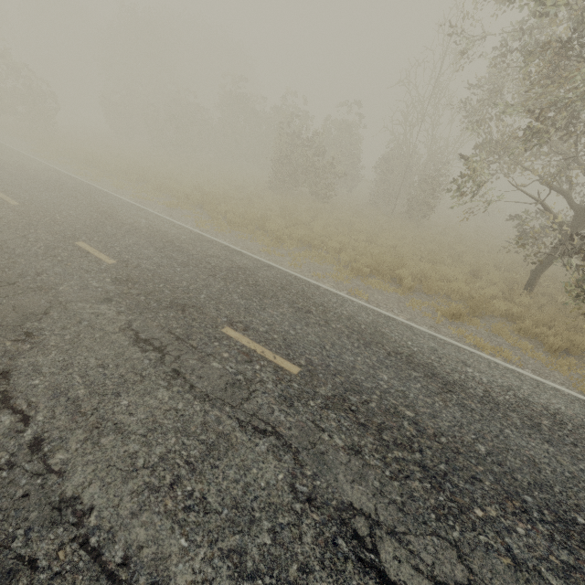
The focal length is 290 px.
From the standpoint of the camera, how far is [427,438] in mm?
4125

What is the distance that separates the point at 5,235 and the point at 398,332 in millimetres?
9578

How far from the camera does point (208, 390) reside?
13.6ft

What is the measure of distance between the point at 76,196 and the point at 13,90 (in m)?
18.4

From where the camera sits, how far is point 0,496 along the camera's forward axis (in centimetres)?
272

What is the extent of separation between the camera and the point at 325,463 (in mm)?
3518

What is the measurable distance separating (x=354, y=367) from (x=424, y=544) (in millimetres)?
2537

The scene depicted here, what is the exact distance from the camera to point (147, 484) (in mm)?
3000

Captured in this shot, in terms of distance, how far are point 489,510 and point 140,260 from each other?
7.83 metres

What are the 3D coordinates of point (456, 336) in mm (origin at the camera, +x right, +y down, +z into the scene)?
(4205, 1136, 7496)

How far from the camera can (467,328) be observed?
8023 millimetres

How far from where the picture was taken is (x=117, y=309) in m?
5.34

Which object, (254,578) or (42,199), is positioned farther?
(42,199)

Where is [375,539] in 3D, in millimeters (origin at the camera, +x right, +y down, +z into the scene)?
(828, 2475, 2928)

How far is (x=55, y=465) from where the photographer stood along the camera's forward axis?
301cm

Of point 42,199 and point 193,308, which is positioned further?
point 42,199

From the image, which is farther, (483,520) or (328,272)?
(328,272)

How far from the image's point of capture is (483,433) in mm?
4418

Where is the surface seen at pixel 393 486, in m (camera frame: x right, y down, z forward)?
(1.18, 2.28, 3.43)

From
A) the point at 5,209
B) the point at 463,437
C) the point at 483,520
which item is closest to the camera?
the point at 483,520

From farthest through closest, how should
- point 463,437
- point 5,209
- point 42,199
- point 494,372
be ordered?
point 42,199, point 5,209, point 494,372, point 463,437

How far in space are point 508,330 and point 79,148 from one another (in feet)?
82.2

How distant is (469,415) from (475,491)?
136 cm
